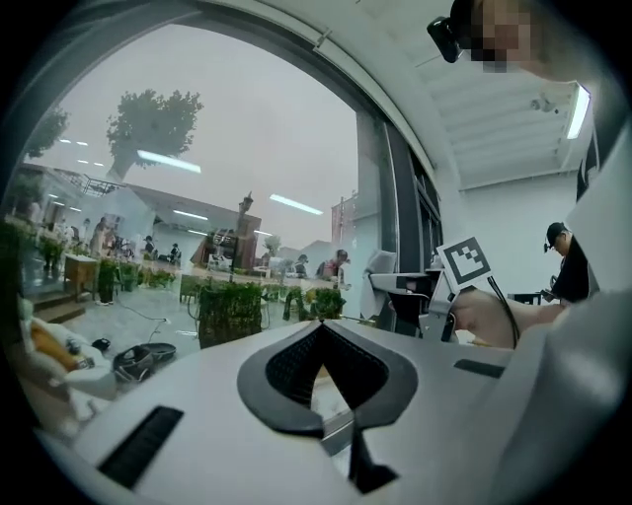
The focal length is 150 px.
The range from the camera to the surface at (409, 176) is 0.799 metres.
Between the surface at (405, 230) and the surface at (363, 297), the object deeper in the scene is the surface at (405, 230).
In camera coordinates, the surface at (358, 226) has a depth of 0.846 metres.
